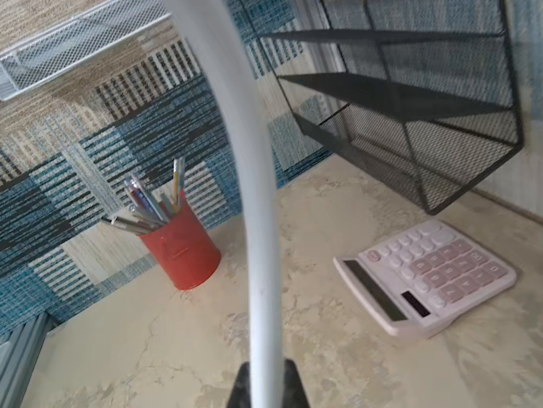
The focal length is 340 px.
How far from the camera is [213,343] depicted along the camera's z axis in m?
0.45

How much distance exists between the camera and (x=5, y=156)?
583 mm

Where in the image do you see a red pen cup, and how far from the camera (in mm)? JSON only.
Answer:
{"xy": [182, 254], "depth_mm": 527}

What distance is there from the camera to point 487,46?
337mm

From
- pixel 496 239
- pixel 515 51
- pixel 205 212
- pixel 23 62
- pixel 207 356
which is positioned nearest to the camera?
pixel 515 51

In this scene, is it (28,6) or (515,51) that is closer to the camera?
(515,51)

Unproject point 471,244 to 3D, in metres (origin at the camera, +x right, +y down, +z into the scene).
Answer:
(0.221, 0.041, 0.381)

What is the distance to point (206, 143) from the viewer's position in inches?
26.85

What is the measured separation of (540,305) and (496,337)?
0.167 ft

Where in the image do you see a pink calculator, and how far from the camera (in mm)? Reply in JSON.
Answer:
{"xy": [426, 279], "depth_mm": 359}

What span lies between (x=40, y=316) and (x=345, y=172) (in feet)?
2.21

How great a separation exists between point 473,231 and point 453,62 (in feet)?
0.61

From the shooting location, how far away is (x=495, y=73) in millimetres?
343

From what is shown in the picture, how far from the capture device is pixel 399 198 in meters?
0.51

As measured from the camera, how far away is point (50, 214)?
0.64m

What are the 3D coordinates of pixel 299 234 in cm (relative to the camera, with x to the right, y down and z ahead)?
(4.5, 4.4, 54.4)

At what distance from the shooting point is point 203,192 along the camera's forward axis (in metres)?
0.72

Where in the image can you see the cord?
(260,206)

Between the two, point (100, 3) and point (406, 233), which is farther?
point (100, 3)

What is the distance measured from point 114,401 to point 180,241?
0.691ft
